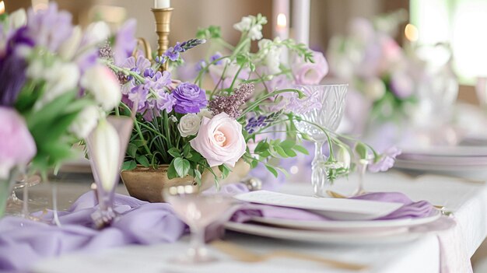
> the depth at the gold candlestick holder at (162, 28)? Reply in plain English.
The distance between the lens and the gold candlestick holder at (162, 28) is 5.8 feet.
> The gold bowl vase at (159, 180) — depth? Reply in plain English.
Along the camera's viewing axis, the gold bowl vase at (159, 180) is 5.3 feet out.
> Which lies at a shorter distance from the camera: the floral centerpiece at (222, 105) or the stacked plate at (334, 229)? Reply in plain English.
Depth-wise, of the floral centerpiece at (222, 105) and the stacked plate at (334, 229), the nearer is the stacked plate.
> What is the distance between the camera and the clear glass goblet at (323, 117)? Reply in plain English.
Looking through the camera, the clear glass goblet at (323, 117) is about 5.7 feet away.
> what depth is the white plate at (324, 234) at
Reply in plain English.
From the viewpoint of this photo, the white plate at (324, 234) is 4.4 feet away.
> Verify: the spot at pixel (227, 65) has smaller depth from the camera than the spot at pixel (13, 82). Write 1 for yes and 0 for no.
0
> What's the 3D distance the gold bowl vase at (159, 180) to the floral centerpiece at (222, 105)? Reply in plain English.
The real-world distance between the gold bowl vase at (159, 180) and the floral centerpiece at (222, 105) is approximately 0.5 feet.
> I need to know if the spot at pixel (154, 98) is closer than 11 feet to the camera. Write 1 for yes and 0 for no.
1
